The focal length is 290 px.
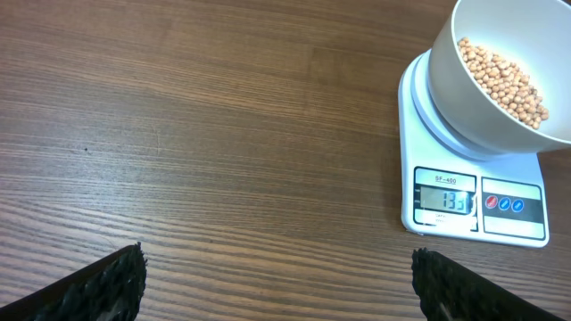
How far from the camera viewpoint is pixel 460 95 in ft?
0.764

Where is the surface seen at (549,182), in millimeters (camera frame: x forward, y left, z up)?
(324, -298, -24)

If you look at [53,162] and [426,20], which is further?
[426,20]

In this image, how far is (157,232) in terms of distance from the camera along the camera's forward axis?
0.802ft

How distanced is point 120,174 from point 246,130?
0.396ft

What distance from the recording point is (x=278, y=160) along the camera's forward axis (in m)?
0.284

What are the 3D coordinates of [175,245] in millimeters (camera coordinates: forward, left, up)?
(243, 94, -71)

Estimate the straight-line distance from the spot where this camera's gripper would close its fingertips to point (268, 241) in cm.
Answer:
16.6

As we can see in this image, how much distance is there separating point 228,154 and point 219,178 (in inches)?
1.01

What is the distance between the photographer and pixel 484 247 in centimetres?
28.5

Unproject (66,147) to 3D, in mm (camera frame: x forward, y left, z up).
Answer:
(258, 198, 12)

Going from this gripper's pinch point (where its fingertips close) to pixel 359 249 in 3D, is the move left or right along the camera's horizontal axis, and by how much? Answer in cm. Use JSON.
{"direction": "right", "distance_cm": 6.8}

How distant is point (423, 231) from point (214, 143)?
0.699ft

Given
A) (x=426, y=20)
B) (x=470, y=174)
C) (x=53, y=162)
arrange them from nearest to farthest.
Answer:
(x=53, y=162) < (x=470, y=174) < (x=426, y=20)

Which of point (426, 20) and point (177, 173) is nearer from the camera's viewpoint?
point (177, 173)

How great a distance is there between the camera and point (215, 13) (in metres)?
0.337

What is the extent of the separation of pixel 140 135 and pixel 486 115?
0.299 m

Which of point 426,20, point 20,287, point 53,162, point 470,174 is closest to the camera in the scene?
point 20,287

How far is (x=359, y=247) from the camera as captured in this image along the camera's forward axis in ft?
0.873

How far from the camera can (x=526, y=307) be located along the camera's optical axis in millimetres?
61

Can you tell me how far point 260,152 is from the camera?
0.284m

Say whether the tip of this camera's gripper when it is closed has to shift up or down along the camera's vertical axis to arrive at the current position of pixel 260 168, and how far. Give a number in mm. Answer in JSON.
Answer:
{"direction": "up", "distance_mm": 26}

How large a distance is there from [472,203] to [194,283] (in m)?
0.266

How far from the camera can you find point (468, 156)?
0.285 metres

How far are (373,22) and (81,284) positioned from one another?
40.1 cm

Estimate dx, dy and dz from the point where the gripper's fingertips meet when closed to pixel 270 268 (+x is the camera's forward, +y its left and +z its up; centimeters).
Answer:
(15.3, 1.2, -5.9)

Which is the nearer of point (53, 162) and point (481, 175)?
point (53, 162)
